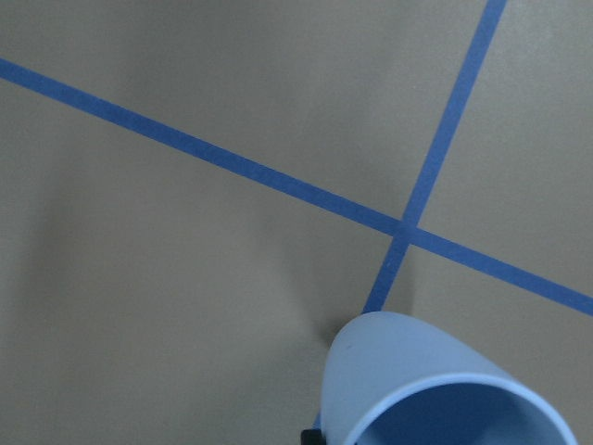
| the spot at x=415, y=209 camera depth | 10 in |
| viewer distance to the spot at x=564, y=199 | 10 in |
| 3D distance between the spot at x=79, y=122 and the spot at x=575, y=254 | 11 in |
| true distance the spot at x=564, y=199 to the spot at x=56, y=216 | 11 in |
